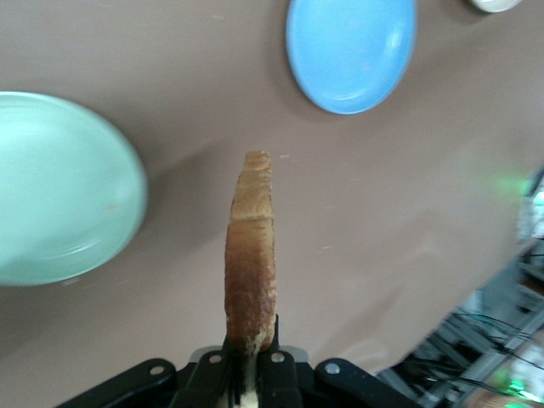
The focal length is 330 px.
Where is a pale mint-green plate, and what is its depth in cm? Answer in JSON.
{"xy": [74, 187], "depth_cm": 36.1}
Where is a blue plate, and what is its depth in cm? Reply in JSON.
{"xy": [350, 47], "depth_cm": 43.3}
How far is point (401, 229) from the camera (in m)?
0.633
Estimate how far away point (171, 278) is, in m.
0.460
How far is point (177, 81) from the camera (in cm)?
37.2
